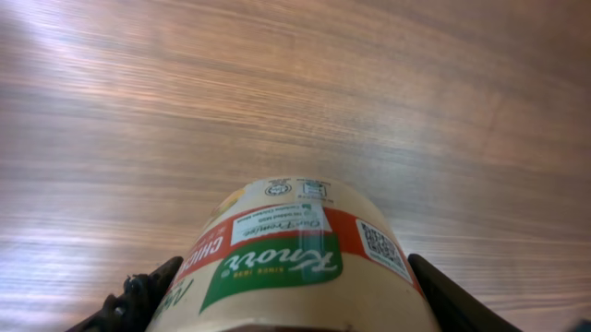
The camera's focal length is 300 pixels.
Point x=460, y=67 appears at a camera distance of sixteen inches.
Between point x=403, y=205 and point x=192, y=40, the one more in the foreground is point x=192, y=40.
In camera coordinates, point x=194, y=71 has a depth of twelve inches.
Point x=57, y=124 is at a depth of eleven inches.
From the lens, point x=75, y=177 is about twelve inches away.
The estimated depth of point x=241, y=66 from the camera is thirteen inches.
